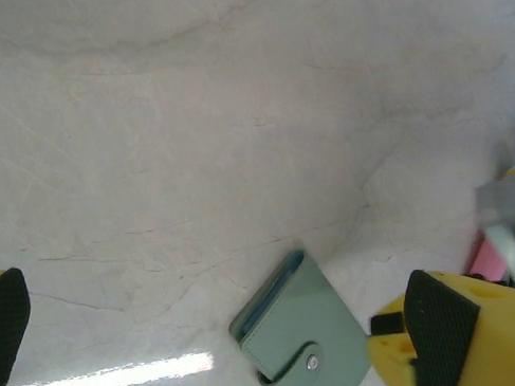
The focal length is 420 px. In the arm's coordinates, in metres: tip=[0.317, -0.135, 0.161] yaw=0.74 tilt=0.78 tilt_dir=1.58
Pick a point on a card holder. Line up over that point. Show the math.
Card holder: pixel (309, 325)
Going straight down, the gripper lands at: (60, 227)
Error right in the image ≈ 0.164 m
Error up in the image ≈ -0.078 m
Image right, in the arm's axes = (cos(yaw), sin(yaw)) = (cos(0.74), sin(0.74)) = (0.738, 0.674)
Image up, in the arm's axes = (-sin(yaw), cos(yaw)) = (-0.674, 0.738)
Move = error right × image right + error up × image up = 0.164 × (0.738, 0.674) + (-0.078) × (-0.674, 0.738) = (0.174, 0.053) m
Goal = tip + move = (0.317, -0.135) + (0.174, 0.053) = (0.491, -0.082) m
Length of the move = √(0.174² + 0.053²) = 0.182 m
Lined up before the move (within 0.02 m)? 0.182 ≥ 0.02, so no
